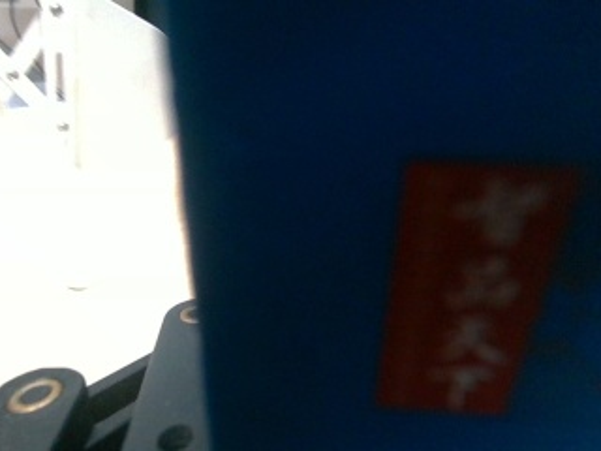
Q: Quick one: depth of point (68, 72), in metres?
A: 0.339 metres
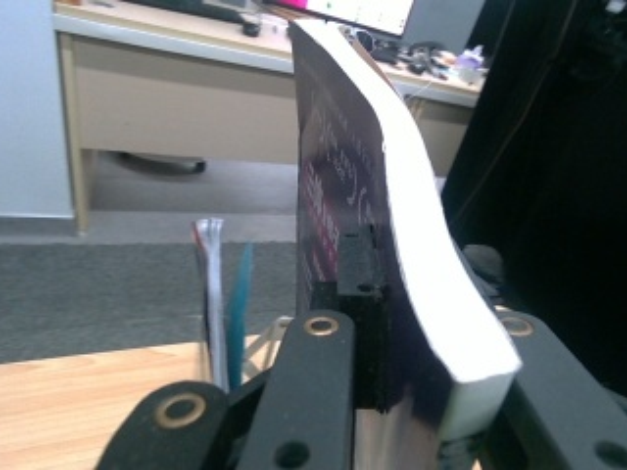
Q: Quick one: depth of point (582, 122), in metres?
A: 1.364 metres
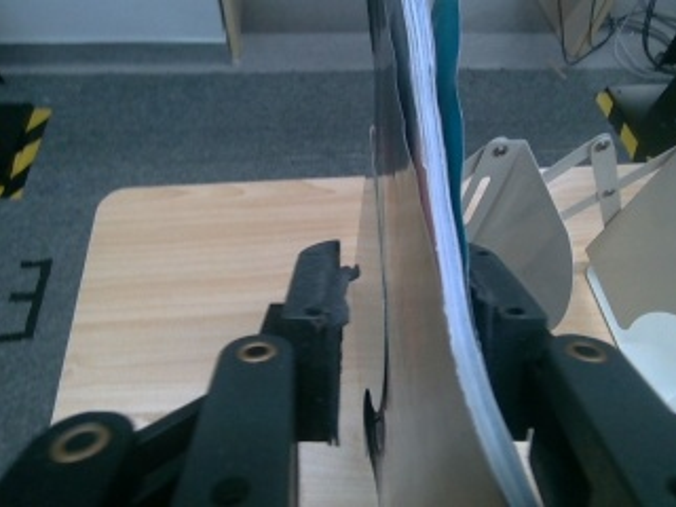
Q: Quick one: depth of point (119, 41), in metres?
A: 1.429 metres
